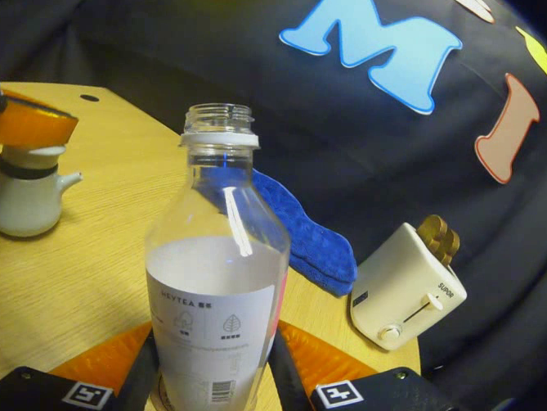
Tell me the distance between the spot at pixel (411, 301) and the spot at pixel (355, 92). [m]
about 0.414 m
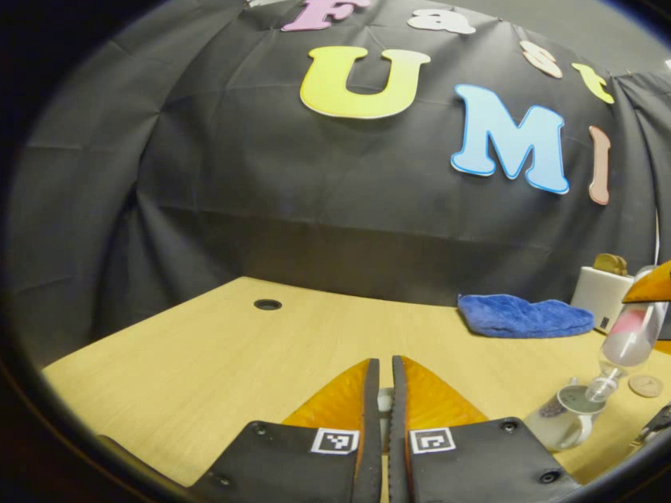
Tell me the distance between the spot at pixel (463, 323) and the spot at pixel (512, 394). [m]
about 0.273 m
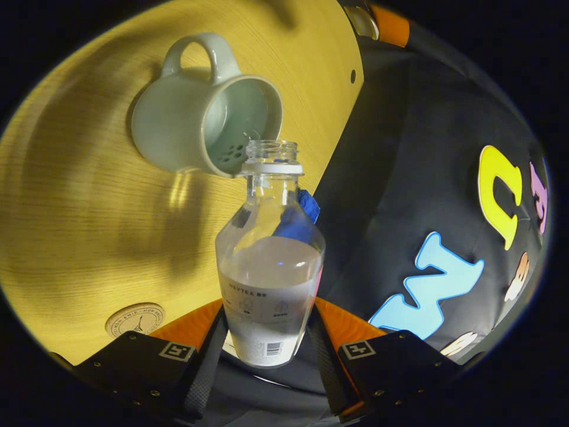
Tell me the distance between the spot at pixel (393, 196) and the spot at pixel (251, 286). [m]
about 0.463 m
